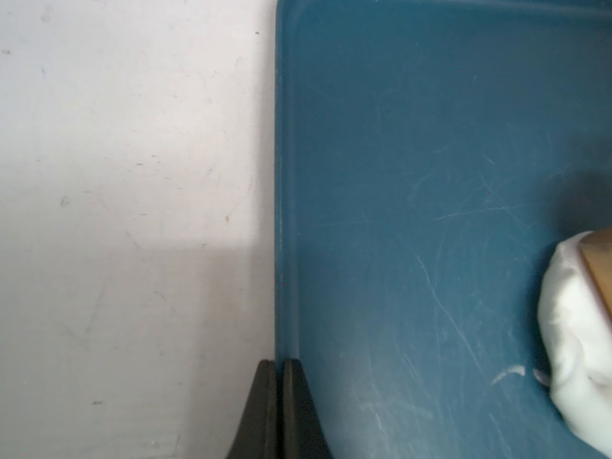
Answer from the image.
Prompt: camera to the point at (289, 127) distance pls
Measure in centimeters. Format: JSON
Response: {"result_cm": 11.2}

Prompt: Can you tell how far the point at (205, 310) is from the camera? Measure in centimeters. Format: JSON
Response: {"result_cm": 10.0}

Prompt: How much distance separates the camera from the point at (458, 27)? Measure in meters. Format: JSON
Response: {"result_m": 0.134}

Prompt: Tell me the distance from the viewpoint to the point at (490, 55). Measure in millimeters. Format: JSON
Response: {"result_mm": 134}

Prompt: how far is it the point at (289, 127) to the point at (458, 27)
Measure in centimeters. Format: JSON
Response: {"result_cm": 10.1}

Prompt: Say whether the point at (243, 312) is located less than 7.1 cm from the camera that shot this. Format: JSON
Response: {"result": false}

